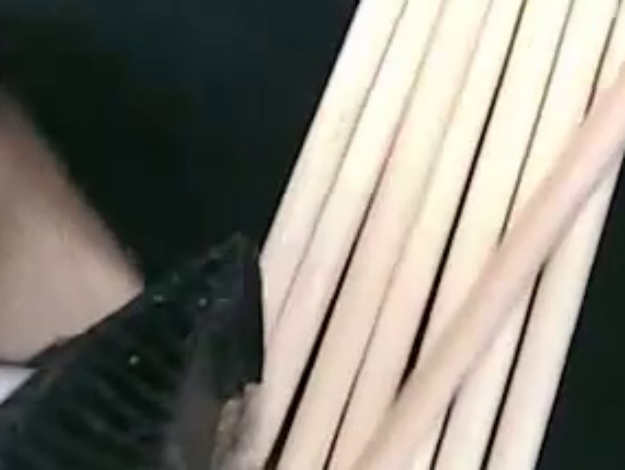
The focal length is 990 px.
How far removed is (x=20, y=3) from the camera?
0.152 m

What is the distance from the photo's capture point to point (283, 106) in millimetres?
144

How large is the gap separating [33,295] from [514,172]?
0.073 m

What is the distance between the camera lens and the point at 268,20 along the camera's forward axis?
5.66 inches

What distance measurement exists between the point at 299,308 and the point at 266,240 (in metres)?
0.011

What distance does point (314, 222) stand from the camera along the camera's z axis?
0.468ft

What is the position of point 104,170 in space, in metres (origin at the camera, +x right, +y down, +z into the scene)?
(-0.031, -0.010, 0.149)

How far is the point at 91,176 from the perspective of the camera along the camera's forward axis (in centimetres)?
15.0

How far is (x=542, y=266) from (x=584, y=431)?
0.023m

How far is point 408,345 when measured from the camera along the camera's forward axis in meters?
0.139

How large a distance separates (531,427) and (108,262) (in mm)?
65

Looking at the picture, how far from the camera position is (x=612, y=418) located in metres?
0.137

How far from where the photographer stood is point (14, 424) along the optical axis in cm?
10.1

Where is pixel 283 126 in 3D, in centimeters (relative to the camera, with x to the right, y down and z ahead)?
(-0.4, -1.6, 14.4)

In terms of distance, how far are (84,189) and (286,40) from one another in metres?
0.038

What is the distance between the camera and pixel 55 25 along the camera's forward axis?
0.151m

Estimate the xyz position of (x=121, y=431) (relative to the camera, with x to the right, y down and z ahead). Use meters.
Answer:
(-0.019, 0.019, 0.102)

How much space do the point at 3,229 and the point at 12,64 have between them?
0.99 inches
